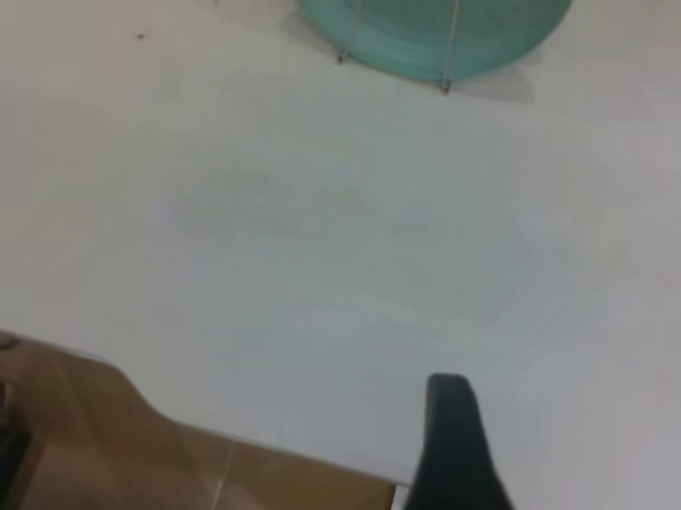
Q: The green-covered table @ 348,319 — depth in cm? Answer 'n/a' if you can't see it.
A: n/a
